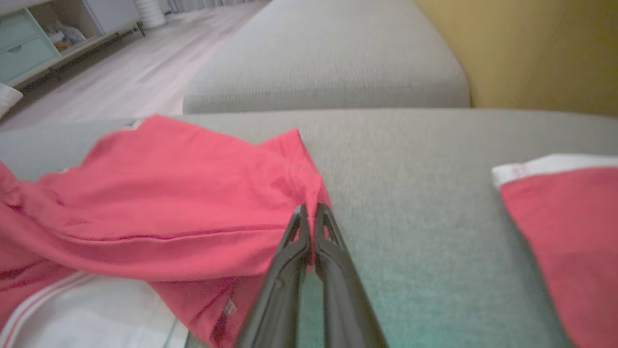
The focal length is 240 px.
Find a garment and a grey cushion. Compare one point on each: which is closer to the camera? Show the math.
Garment: pixel (166, 214), depth ≈ 14.0 cm
Grey cushion: pixel (322, 53), depth ≈ 43.8 cm
Depths: 14.0 < 43.8
Closer to the camera: garment
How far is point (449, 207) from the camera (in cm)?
15.9
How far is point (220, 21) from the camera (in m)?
2.361
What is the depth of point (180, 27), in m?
2.419
